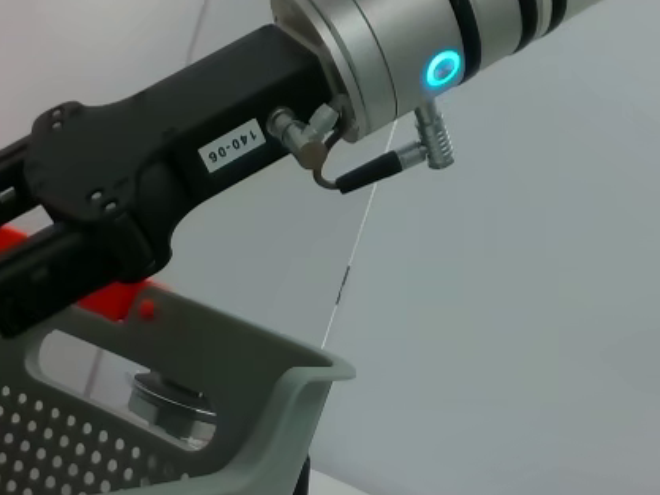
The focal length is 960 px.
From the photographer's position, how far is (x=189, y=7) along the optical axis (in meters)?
0.647

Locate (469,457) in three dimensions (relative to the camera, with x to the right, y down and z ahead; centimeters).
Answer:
(13.9, 21.0, 95.1)

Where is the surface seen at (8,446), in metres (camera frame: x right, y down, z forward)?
(-0.154, 0.096, 0.466)

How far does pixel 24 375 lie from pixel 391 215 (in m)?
0.588

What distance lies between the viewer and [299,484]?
598 mm

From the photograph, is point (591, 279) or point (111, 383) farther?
point (591, 279)

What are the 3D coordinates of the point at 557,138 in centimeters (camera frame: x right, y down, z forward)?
(22.3, -10.7, 94.9)

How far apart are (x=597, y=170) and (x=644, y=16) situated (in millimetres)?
151

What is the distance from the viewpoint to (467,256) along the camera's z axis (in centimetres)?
97.3

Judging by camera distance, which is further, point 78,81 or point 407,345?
point 407,345

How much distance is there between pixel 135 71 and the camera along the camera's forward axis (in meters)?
0.618

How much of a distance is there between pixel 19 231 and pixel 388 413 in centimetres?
57.7

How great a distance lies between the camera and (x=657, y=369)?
2.927 ft

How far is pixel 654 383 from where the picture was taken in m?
0.891

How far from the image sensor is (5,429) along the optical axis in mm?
468

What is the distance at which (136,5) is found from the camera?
0.603 metres

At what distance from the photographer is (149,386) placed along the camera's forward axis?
606mm

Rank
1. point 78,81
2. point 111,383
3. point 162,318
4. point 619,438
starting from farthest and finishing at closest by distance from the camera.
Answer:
1. point 619,438
2. point 111,383
3. point 78,81
4. point 162,318

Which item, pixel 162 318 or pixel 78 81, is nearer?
pixel 162 318

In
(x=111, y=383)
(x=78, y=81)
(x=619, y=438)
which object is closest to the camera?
(x=78, y=81)

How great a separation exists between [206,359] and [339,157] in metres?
0.536

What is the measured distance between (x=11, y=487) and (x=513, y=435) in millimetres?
583

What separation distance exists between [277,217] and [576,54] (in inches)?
13.25
